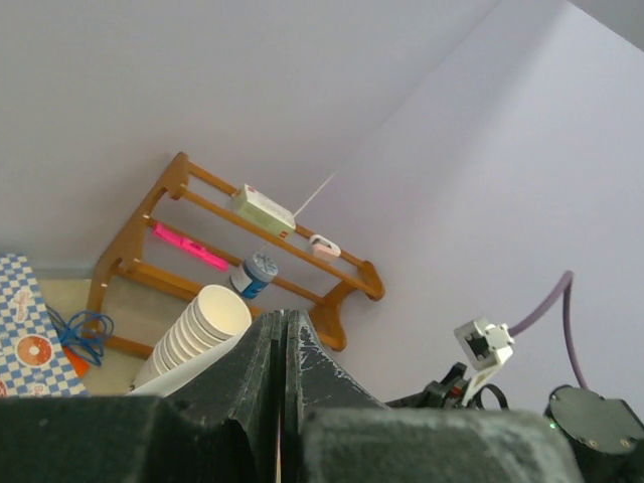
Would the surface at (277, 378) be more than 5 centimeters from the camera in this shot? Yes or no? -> yes
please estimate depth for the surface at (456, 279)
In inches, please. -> approx. 34.5 inches
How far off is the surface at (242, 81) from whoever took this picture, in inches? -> approx. 26.7 inches
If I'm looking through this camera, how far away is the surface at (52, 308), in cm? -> approx. 68.7 centimeters
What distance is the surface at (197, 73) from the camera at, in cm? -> approx. 62.3 centimeters
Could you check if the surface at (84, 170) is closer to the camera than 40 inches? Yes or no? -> yes
